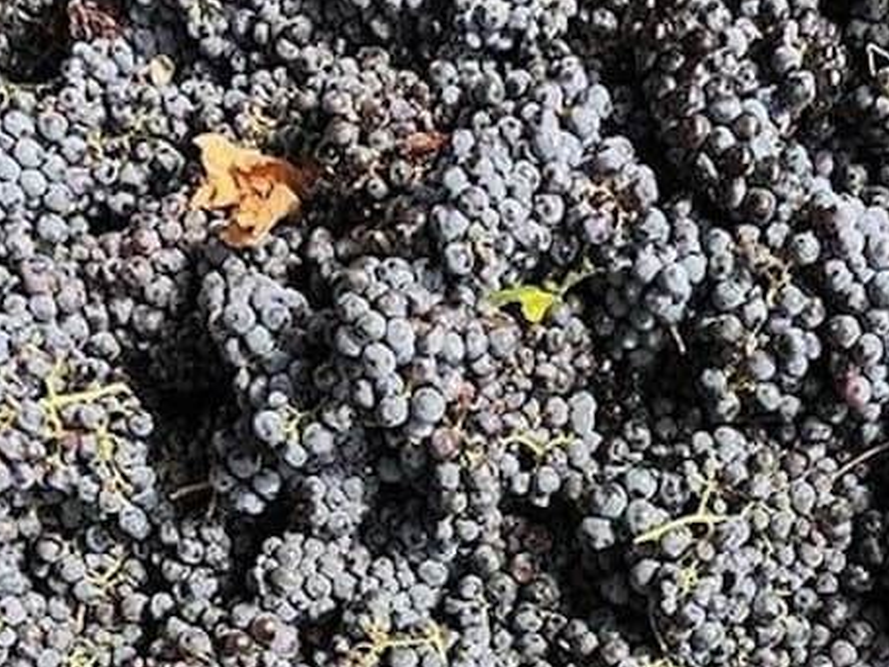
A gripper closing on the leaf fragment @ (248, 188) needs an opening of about 4 centimetres.
